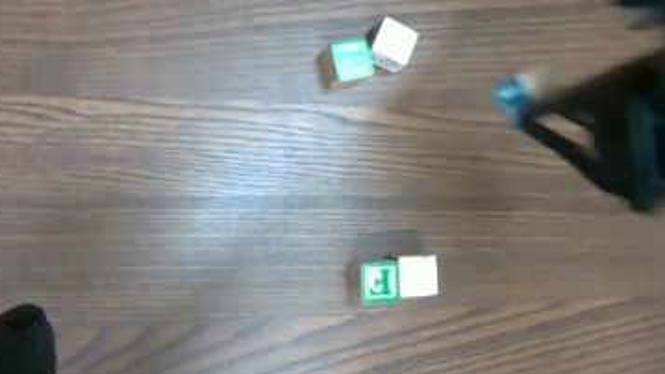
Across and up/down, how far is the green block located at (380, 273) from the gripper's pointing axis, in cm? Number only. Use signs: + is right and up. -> [1.5, -22.1]
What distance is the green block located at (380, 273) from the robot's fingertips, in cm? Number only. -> 35.9
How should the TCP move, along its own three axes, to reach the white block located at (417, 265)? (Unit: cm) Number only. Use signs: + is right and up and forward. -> [4.4, -22.2, 29.2]
